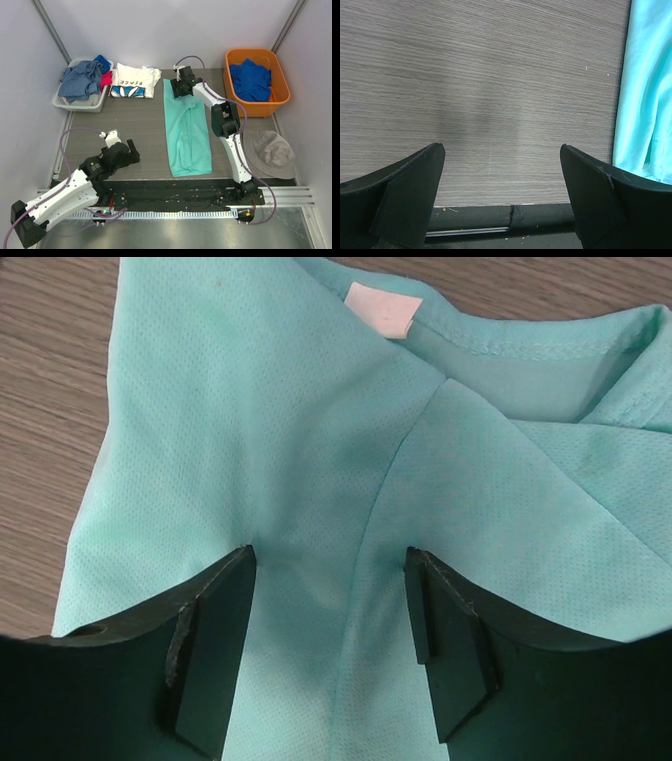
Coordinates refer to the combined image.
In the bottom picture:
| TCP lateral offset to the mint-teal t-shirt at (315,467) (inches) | left by 0.2 |
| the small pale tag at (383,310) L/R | right |
